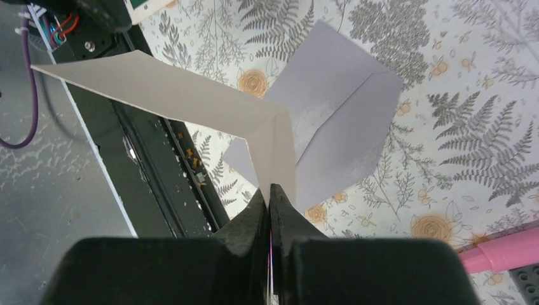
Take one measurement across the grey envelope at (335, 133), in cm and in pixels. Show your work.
Actual size ~ 16.4 cm
Edges: (270, 87), (376, 162)
Apparent size = sqrt((376 - 270)**2 + (162 - 87)**2) = 130 px
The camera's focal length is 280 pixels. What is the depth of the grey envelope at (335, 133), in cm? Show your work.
Distance = focal length * actual size / apparent size = 280 * 16.4 / 130 = 35.3 cm
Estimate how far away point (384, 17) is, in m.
0.324
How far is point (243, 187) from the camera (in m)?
0.380
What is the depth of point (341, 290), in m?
0.030
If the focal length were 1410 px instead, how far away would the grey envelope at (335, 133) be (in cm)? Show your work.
Distance = focal length * actual size / apparent size = 1410 * 16.4 / 130 = 177.9 cm
